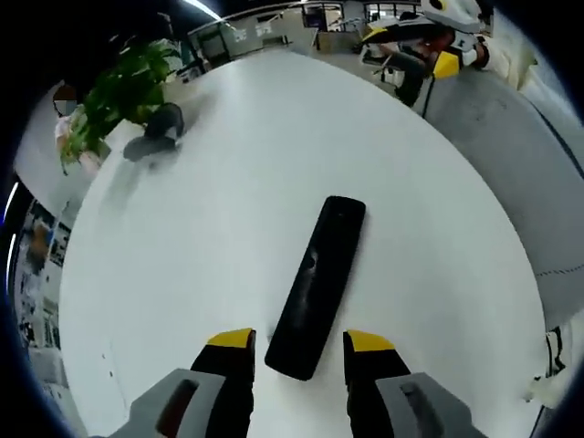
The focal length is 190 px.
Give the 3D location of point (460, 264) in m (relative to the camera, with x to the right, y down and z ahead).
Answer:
(0.147, 0.028, 0.133)

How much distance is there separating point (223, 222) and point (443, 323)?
23.2 centimetres

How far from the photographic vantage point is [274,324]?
14.0 cm

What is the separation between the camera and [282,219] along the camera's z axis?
0.18 m

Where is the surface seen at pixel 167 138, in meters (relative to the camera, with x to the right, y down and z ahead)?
(-0.247, -0.176, 0.257)

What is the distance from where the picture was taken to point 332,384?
0.11m

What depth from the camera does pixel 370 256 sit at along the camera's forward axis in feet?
0.50

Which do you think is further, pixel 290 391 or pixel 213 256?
pixel 213 256

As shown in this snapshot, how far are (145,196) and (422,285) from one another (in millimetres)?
404

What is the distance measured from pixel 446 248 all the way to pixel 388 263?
64 mm

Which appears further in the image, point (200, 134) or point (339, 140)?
point (200, 134)

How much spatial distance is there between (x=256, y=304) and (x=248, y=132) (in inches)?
9.81

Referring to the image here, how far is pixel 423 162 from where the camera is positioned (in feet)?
0.62

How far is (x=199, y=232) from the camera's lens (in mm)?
192

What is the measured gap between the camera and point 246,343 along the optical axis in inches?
3.28

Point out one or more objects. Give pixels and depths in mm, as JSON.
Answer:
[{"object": "white table", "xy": [209, 228], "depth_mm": 191}, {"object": "black remote", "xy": [318, 285], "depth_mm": 129}]

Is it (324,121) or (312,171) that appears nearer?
(312,171)

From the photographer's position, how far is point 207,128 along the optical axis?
1.002ft
